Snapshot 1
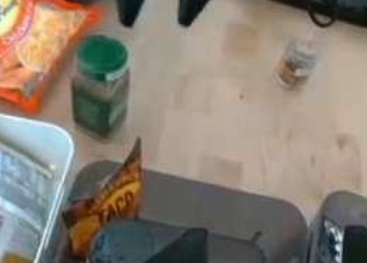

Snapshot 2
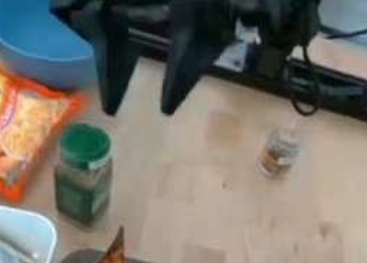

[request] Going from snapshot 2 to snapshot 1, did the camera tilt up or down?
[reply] down
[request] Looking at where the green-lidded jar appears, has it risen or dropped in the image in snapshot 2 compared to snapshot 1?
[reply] dropped
